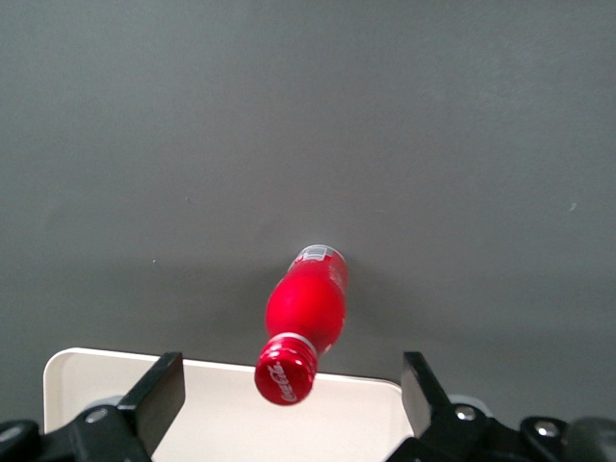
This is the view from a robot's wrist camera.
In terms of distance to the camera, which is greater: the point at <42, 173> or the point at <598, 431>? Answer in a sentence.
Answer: The more distant is the point at <42, 173>.
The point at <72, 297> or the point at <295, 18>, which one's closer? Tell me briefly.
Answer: The point at <295, 18>, I think.
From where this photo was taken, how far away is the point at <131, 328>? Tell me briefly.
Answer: About 14.7 inches.
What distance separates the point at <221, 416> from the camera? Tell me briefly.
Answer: Looks like 14.8 inches.
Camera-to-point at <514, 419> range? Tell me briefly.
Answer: Close to 14.0 inches.
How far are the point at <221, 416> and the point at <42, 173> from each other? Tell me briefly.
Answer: Roughly 11.8 inches.
